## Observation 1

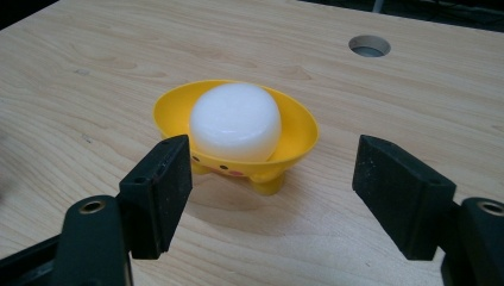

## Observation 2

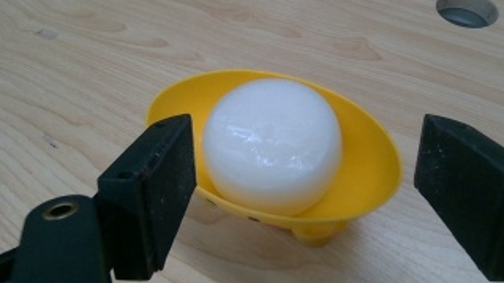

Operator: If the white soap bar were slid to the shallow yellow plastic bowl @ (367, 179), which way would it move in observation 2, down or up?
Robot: down
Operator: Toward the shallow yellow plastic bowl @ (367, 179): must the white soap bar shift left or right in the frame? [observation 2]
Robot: right
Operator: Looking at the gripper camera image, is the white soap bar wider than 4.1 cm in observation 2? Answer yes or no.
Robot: yes
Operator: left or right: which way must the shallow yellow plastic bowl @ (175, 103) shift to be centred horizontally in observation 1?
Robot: right
